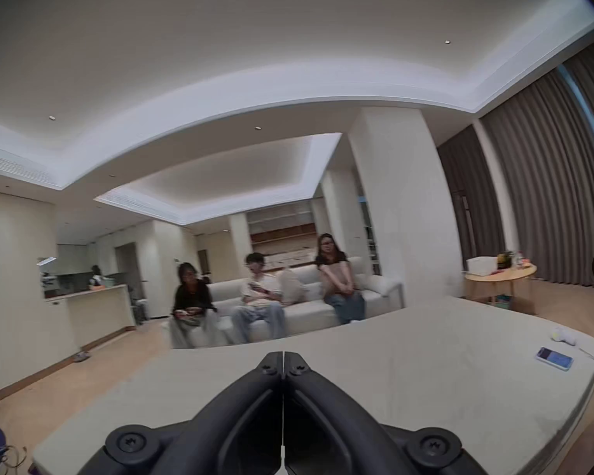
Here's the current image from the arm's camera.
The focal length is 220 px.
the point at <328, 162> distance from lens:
374 centimeters
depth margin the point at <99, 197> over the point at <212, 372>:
171 centimeters
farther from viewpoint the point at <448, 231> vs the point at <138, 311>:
the point at <138, 311>
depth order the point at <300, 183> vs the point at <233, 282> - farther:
the point at <300, 183>
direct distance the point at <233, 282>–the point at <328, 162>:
256 centimeters
